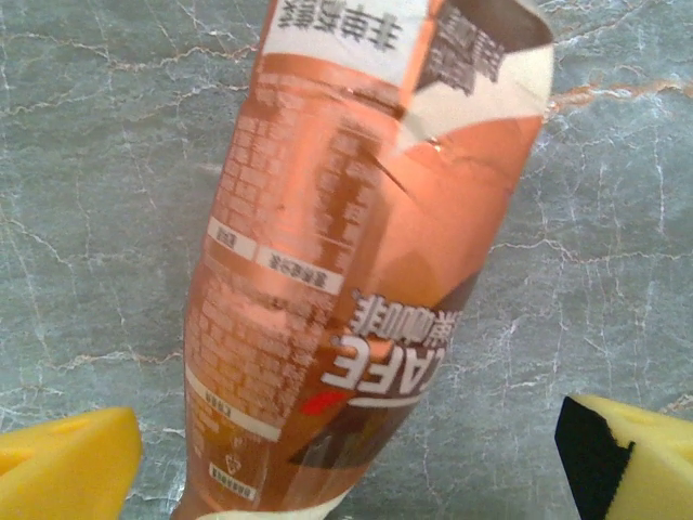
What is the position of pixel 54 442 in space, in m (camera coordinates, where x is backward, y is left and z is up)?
(-0.075, 0.051, -0.032)

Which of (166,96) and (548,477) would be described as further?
(548,477)

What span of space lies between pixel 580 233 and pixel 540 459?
0.07m

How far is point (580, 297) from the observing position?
0.14 m

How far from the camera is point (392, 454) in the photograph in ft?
0.44

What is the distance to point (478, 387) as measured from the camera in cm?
13.5

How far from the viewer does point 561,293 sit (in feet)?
0.45

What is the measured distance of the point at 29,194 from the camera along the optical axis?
0.12m

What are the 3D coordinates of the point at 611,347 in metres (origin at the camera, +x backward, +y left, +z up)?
(-0.139, -0.089, -0.028)

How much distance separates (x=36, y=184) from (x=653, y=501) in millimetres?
154

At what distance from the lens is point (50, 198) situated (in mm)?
119

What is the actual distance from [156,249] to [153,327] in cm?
2.3

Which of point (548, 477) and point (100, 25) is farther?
point (548, 477)

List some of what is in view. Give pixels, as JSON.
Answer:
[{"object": "brown coffee label", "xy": [326, 326]}, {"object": "bottle", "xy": [357, 272]}]

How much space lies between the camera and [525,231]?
13.4 centimetres

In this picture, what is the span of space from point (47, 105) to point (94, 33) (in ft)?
0.08

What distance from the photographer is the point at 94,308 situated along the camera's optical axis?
4.79 inches
